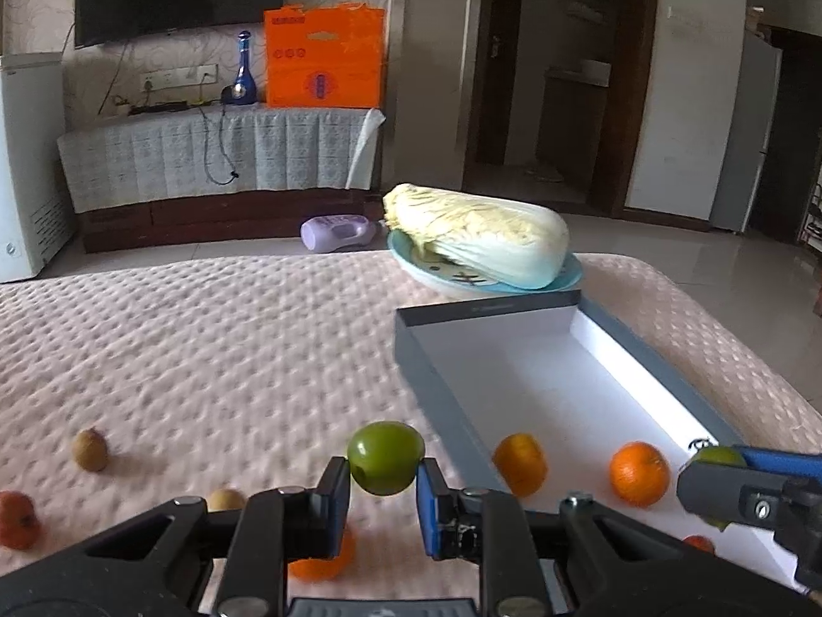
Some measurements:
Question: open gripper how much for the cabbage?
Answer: 75 mm

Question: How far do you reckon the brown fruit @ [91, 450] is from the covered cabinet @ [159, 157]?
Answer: 1588 mm

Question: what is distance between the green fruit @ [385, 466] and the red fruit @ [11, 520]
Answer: 208 mm

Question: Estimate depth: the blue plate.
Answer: 449 mm

